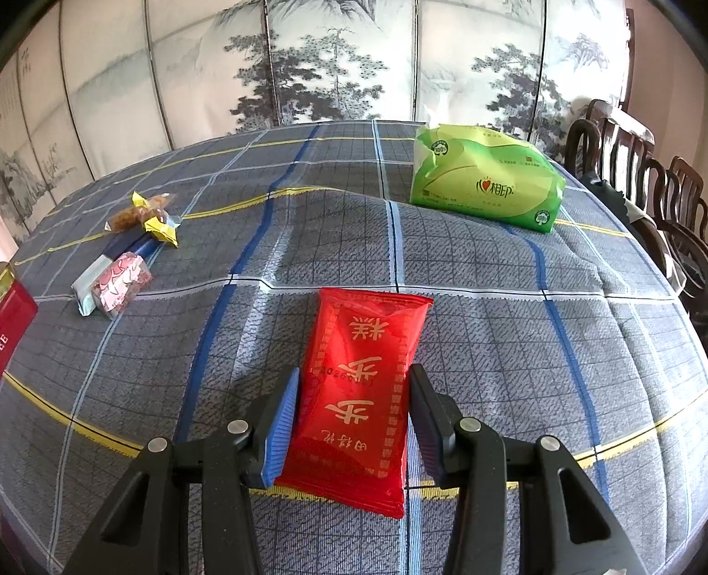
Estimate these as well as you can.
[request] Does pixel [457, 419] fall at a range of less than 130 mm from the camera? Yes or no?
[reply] yes
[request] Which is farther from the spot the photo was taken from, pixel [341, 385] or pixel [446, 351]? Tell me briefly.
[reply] The more distant is pixel [446, 351].
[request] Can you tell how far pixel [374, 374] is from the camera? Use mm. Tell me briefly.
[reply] The camera is 112 mm from pixel [374, 374].
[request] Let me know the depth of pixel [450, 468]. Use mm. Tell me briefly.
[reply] It's roughly 62 mm from the lens.
